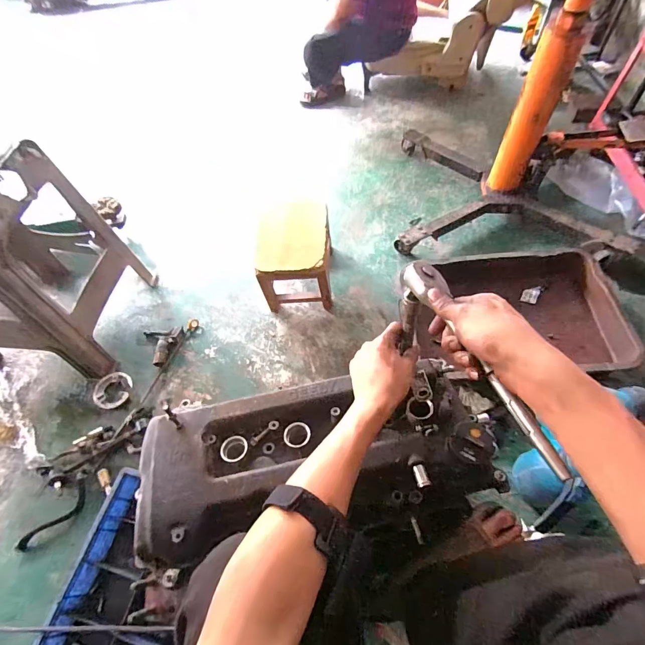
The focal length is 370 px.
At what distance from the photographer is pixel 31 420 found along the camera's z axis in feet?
3.829

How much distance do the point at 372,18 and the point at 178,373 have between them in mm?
1885

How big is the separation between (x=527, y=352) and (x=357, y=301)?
1043 mm

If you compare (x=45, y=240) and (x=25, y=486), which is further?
(x=45, y=240)

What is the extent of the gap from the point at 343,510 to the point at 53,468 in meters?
1.089

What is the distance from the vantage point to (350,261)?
139.9cm

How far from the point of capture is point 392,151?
1.771 meters

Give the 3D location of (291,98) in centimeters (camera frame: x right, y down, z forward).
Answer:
(-18.4, -131.7, 218.9)

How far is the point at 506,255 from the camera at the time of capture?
50.93 inches

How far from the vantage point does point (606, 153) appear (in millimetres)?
1521

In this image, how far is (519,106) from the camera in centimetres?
120.0

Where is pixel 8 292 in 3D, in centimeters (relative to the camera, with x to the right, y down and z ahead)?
(-81.1, -7.7, 96.2)

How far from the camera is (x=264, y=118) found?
2.036 metres

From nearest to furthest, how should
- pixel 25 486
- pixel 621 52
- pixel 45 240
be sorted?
pixel 25 486
pixel 45 240
pixel 621 52

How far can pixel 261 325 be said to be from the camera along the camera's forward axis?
1312mm

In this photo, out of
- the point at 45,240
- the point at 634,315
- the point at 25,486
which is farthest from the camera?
the point at 45,240

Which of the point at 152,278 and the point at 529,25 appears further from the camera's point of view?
the point at 529,25

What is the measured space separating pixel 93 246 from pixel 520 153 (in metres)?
1.531

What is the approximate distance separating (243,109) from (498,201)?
150.6 cm

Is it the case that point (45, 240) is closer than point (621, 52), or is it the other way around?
point (45, 240)

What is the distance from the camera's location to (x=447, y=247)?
55.97 inches

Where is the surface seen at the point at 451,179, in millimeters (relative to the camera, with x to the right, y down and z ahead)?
(561, -622, 1617)

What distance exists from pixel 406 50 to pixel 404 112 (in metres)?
0.296
